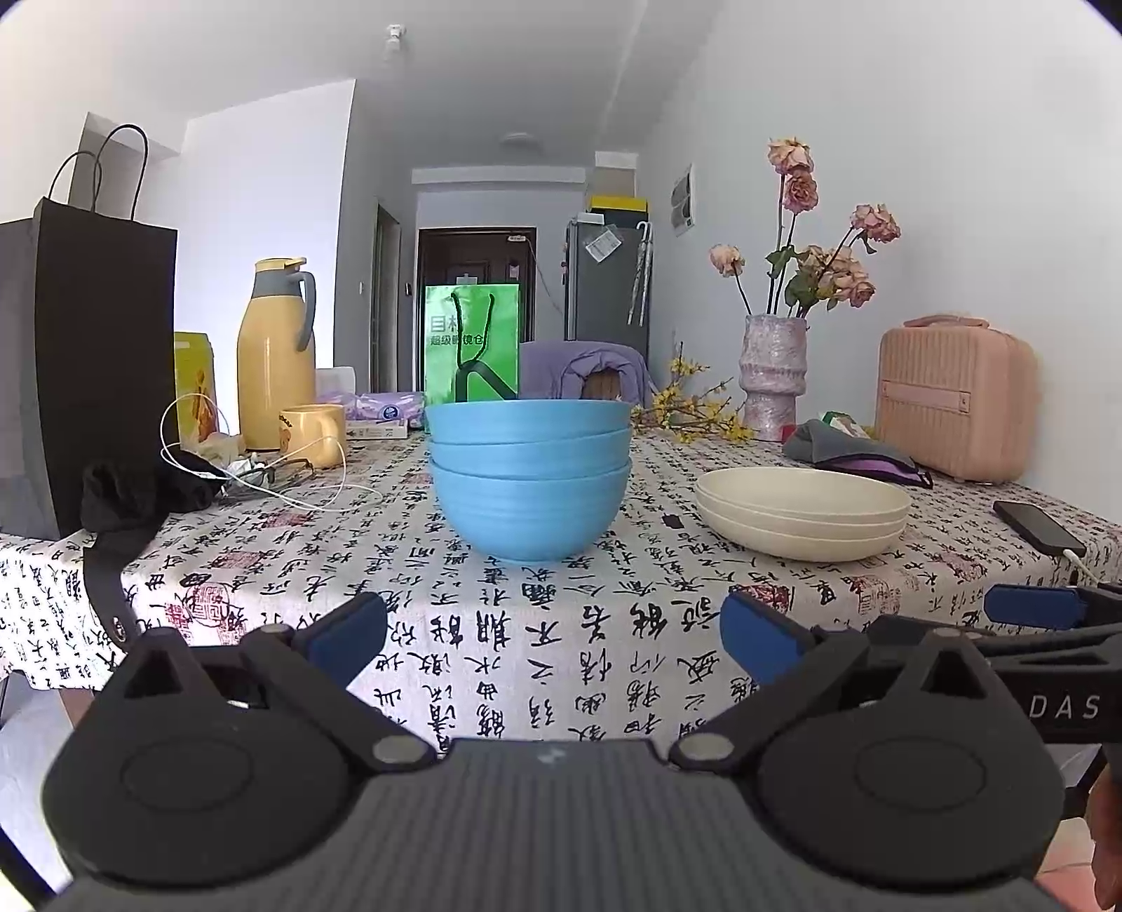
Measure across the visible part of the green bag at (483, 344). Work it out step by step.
Real size ≈ 16.7 cm
Opposite edges: (424, 345), (518, 344)
Size in pixels = √((518 - 424)² + (345 - 344)²) = 94 px
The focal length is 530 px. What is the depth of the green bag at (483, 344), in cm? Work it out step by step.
Depth = focal length × real size / size in pixels = 530 × 16.7 / 94 = 94.2 cm
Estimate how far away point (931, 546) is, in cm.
38.3
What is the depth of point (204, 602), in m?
0.284
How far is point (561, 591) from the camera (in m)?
0.320
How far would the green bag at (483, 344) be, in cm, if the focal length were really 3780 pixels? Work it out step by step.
Depth = focal length × real size / size in pixels = 3780 × 16.7 / 94 = 671.6 cm
